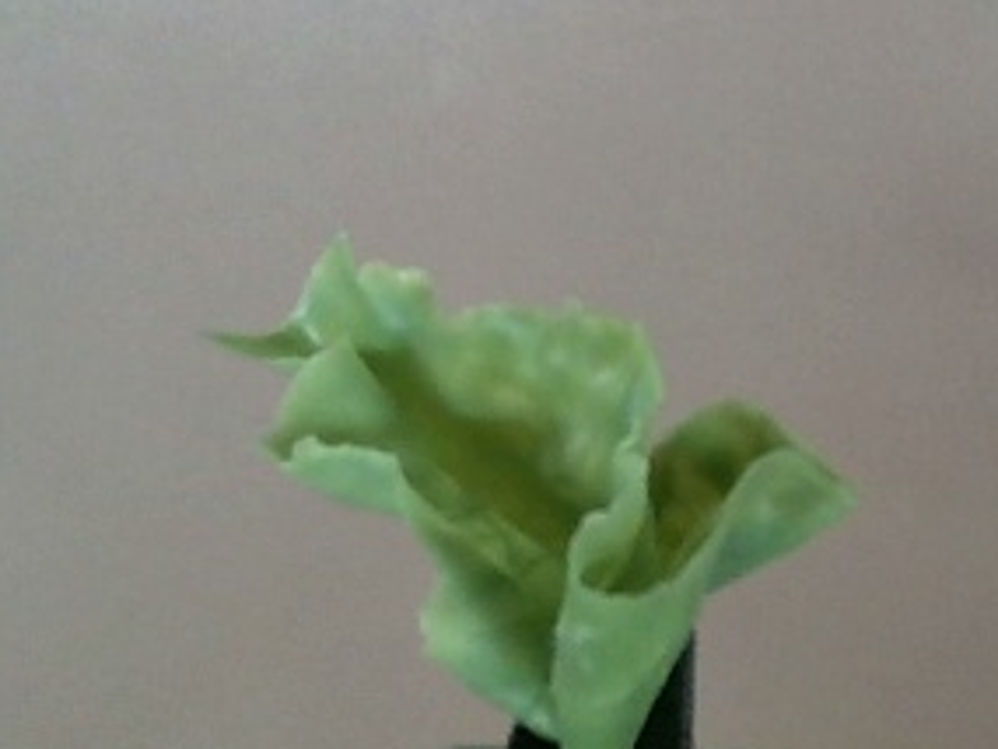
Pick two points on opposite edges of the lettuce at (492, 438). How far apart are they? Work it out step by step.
Real span ≈ 5.5 cm
Endpoints: (310, 279), (700, 620)
Apparent span = √((700 - 310)² + (620 - 279)²) = 518 px
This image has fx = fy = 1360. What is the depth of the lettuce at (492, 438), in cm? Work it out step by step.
Depth = focal length × real span / apparent span = 1360 × 5.5 / 518 = 14.4 cm
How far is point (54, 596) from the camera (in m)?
0.661
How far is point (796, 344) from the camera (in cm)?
62.3
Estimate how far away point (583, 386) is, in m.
0.141
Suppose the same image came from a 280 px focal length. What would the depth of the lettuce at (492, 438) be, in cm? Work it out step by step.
Depth = focal length × real span / apparent span = 280 × 5.5 / 518 = 3.0 cm
